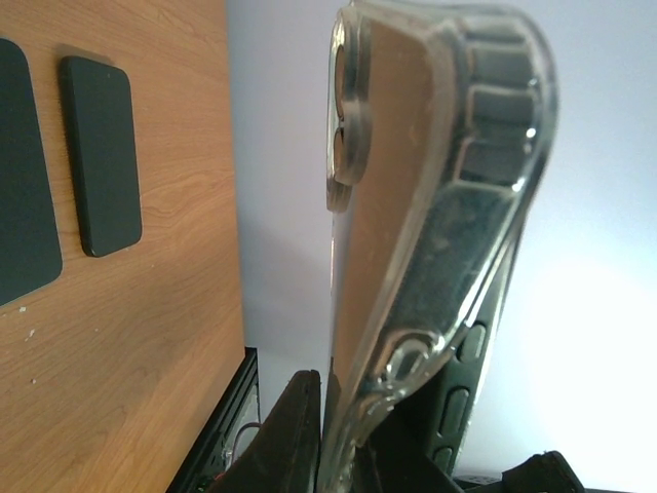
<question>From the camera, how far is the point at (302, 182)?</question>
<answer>27.5 inches</answer>
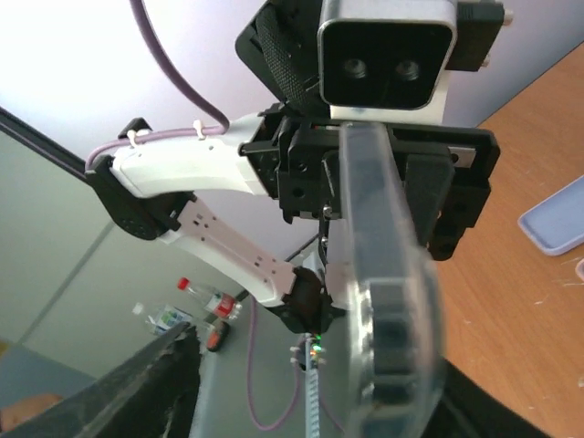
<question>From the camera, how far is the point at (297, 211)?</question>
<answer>8.1 inches</answer>
